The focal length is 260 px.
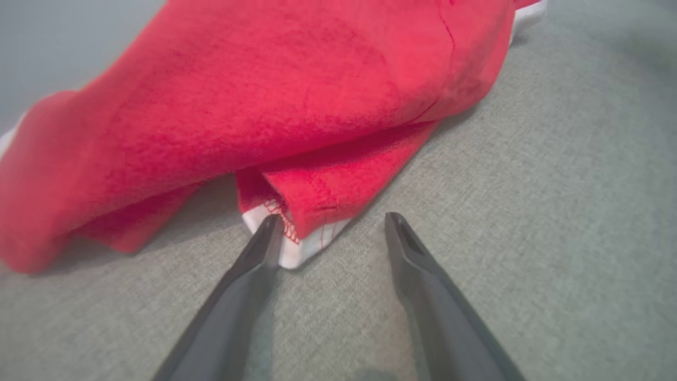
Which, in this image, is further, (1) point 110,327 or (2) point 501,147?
(2) point 501,147

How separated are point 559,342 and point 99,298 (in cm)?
17.8

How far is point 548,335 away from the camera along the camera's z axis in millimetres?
93

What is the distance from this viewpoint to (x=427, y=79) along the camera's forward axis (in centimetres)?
10.3

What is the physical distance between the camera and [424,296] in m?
0.07

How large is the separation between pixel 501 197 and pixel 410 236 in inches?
2.71

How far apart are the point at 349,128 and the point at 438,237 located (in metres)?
0.06

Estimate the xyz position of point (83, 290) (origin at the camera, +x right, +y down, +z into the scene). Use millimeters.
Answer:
(-103, 43, 102)

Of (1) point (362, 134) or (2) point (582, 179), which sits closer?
(1) point (362, 134)

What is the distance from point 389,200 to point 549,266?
0.07 metres

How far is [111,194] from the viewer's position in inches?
3.24

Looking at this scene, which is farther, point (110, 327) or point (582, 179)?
point (582, 179)

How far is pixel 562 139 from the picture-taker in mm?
142

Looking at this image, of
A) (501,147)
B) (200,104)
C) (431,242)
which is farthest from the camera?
(501,147)

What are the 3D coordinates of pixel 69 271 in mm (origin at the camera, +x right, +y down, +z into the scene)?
(-114, 37, 106)

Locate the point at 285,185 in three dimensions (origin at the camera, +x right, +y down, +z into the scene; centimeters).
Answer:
(-1.8, 0.0, 9.5)

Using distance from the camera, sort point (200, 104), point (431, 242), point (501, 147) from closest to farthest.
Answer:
point (200, 104), point (431, 242), point (501, 147)

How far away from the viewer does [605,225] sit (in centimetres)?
11.8

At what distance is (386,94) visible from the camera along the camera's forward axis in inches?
3.82

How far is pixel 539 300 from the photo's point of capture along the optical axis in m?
0.10

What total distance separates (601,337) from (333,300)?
105mm

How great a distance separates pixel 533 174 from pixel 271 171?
131 mm

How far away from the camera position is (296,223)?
3.68 inches
